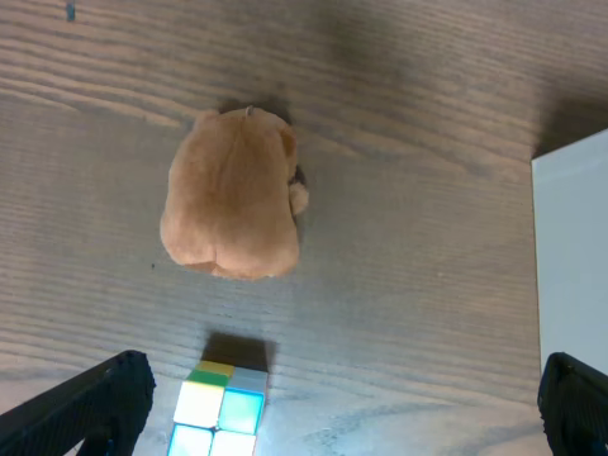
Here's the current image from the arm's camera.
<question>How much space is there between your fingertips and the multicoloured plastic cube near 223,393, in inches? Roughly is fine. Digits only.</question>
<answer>7</answer>
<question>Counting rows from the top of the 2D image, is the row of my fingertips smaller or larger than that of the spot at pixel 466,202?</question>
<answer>larger</answer>
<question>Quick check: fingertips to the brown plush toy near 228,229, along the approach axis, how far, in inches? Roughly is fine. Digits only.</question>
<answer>5</answer>
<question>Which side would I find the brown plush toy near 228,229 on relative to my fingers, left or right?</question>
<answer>left</answer>
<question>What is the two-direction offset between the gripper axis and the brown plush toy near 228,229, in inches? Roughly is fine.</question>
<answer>left 2, down 1</answer>
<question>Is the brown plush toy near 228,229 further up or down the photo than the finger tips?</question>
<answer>up</answer>
